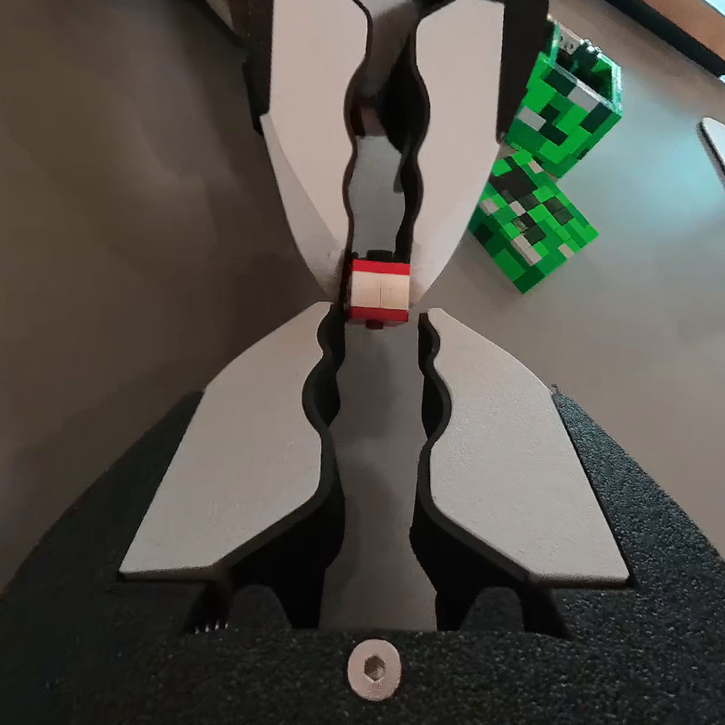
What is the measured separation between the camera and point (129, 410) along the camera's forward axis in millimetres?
140

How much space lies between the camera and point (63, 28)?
0.620 feet

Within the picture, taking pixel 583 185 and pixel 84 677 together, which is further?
pixel 583 185

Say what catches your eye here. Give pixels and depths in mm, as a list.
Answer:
- grey table (64, 213): 157 mm
- red-and-white lego block (379, 292): 126 mm

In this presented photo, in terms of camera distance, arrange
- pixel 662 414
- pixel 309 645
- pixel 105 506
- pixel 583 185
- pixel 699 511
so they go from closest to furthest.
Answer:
pixel 309 645, pixel 105 506, pixel 699 511, pixel 662 414, pixel 583 185

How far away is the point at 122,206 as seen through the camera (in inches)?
6.56

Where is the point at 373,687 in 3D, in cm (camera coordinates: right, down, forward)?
(0.2, 3.6, 5.3)

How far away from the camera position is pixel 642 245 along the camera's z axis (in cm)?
30.2

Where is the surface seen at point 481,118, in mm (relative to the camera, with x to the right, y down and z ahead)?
(36, -73, 134)

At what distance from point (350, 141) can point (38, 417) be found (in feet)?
0.38

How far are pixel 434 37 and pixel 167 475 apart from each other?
5.30 inches

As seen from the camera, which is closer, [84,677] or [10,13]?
[84,677]

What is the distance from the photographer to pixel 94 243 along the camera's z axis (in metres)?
0.16

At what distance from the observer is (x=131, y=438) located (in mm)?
137

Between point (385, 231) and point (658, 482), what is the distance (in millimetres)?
172

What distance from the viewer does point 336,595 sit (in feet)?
0.46

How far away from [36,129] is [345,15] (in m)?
0.12

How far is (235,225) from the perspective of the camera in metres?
0.18
